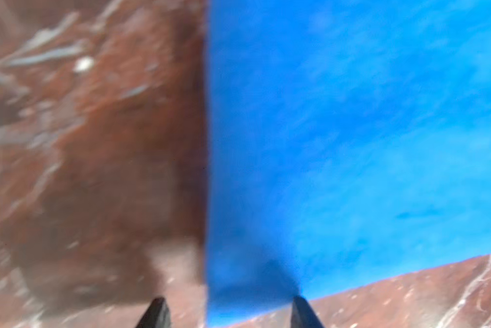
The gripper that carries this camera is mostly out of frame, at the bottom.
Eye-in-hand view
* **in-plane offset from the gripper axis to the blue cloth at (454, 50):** right 2.2 inches, up 2.7 inches
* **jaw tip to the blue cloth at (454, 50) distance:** 3.5 inches
